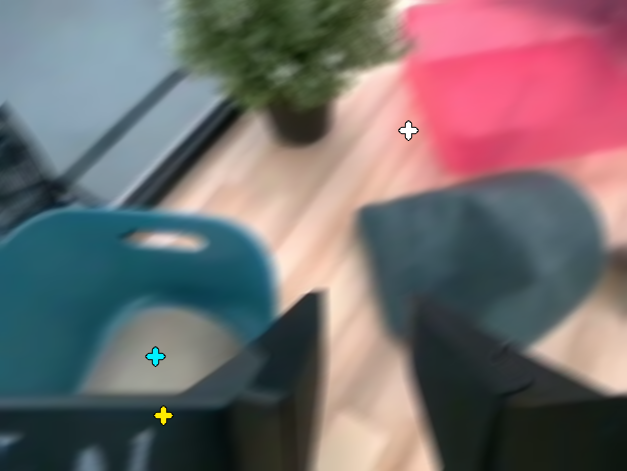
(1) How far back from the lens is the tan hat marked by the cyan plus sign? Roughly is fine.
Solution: 13 inches
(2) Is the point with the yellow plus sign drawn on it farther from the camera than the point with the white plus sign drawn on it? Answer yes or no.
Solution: no
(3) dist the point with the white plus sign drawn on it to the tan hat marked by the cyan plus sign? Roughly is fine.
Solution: 13 inches
